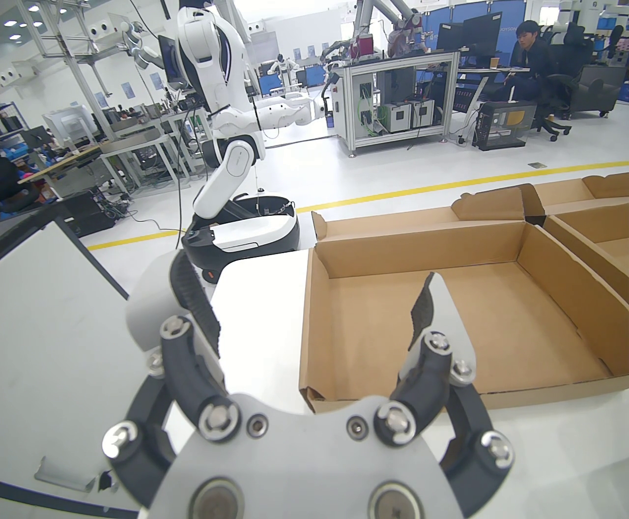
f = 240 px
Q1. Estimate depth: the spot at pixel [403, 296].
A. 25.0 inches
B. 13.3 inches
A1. B. 13.3 inches

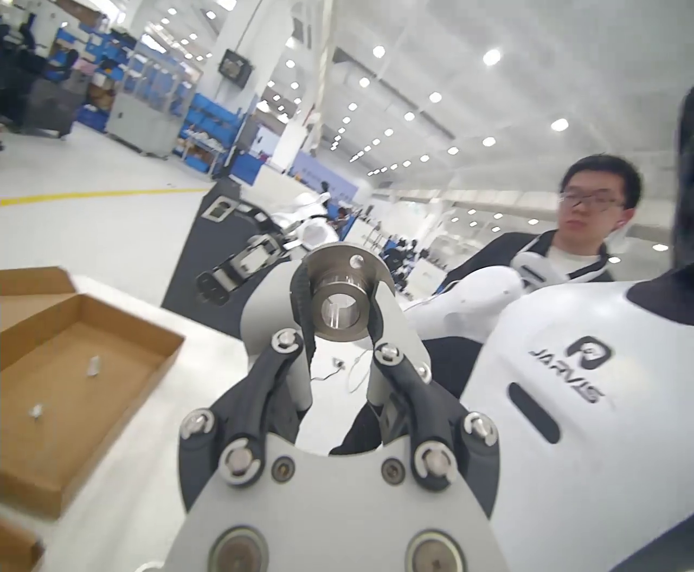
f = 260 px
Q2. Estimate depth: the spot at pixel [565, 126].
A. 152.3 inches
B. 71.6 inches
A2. A. 152.3 inches

